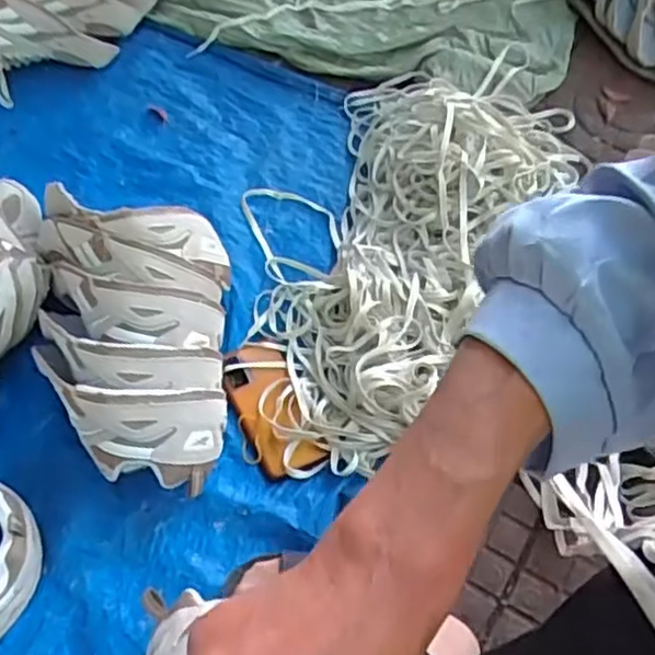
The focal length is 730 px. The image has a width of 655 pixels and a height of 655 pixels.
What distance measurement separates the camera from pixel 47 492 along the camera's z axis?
2.439 feet

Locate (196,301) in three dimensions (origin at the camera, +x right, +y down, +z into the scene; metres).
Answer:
(-0.131, -0.026, 0.735)

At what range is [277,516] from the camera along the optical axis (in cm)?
73.9

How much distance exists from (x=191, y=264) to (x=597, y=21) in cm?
80.9

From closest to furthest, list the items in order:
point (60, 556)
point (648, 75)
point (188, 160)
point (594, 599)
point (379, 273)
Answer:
point (594, 599)
point (60, 556)
point (379, 273)
point (188, 160)
point (648, 75)

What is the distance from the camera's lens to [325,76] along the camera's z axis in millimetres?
1084

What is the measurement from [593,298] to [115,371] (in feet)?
1.60

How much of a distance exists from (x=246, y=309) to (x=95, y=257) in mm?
195

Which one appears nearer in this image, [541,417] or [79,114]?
[541,417]

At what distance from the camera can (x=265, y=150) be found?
1031 mm

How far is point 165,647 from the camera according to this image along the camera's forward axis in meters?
0.58

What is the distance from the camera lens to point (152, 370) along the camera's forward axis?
2.229ft

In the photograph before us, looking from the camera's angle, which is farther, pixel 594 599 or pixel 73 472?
pixel 73 472

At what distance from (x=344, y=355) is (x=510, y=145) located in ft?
1.14

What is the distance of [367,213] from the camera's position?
93.2cm

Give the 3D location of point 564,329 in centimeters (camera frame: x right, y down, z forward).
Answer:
(9.6, 0.1, 29.8)

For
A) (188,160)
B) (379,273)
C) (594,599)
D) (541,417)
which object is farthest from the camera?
(188,160)

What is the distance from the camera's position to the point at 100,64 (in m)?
1.06

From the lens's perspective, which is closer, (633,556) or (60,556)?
(633,556)

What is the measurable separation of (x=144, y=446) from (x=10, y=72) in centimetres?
67.3

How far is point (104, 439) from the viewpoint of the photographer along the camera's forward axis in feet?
2.20

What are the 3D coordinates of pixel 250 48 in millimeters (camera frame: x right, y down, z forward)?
(-117, -421, 1109)

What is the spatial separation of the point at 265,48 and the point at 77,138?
1.019 ft
